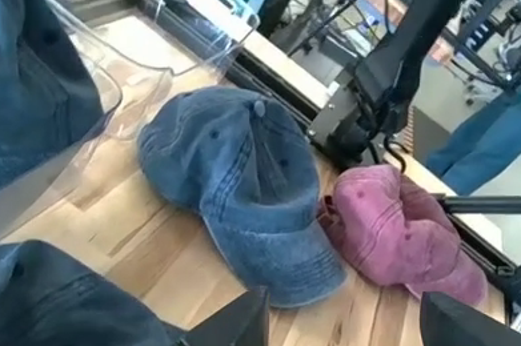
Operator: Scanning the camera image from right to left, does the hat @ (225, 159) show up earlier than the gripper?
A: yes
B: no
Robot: B: no
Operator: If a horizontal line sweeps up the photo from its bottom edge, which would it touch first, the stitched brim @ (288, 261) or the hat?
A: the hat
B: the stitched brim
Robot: B: the stitched brim
